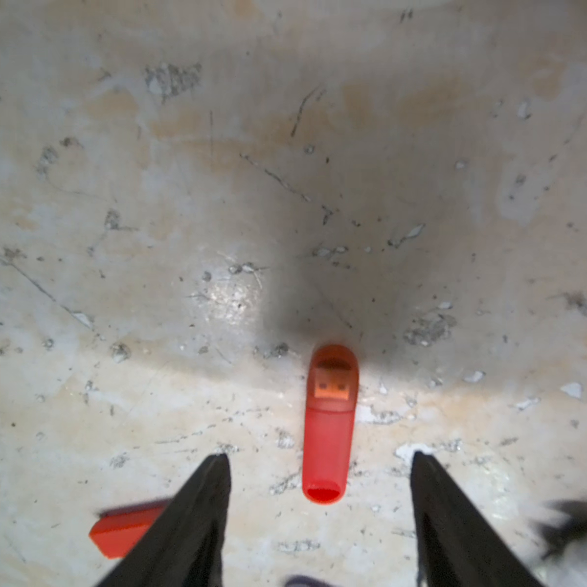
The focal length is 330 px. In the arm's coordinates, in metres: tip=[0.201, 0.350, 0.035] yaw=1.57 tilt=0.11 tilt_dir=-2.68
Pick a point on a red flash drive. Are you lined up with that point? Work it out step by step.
Red flash drive: pixel (329, 404)
Spot straight below the gripper: (309, 426)
Gap right in the image ~ 0.007 m
Gap up in the image ~ 0.009 m
Image right, in the arm's axes = (cos(yaw), sin(yaw)) = (cos(1.57), sin(1.57)) = (0.001, 1.000)
Image up, in the arm's axes = (-sin(yaw), cos(yaw)) = (-1.000, 0.001)
Move = gap right * image right + gap up * image up = 0.007 * (0.001, 1.000) + 0.009 * (-1.000, 0.001) = (-0.009, 0.007) m
New position = tip + move = (0.201, 0.350) + (-0.009, 0.007) = (0.192, 0.357) m
Distance to move = sqrt((-0.009)**2 + 0.007**2) = 0.011 m
Lined up (within 0.02 m)? 0.011 < 0.02, so yes
